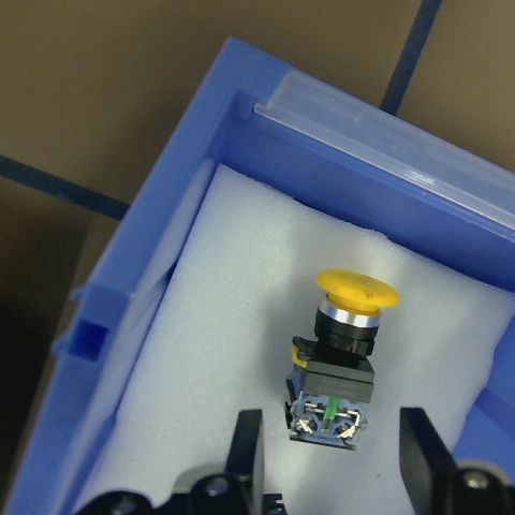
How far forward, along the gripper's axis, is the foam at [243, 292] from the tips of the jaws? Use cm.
8.8
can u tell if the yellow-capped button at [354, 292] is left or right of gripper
right
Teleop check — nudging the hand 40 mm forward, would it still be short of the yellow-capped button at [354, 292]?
Yes.
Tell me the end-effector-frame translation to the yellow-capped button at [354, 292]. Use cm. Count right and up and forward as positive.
[1.4, 3.6, 5.9]
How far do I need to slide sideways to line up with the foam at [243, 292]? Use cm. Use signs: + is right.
-3.7
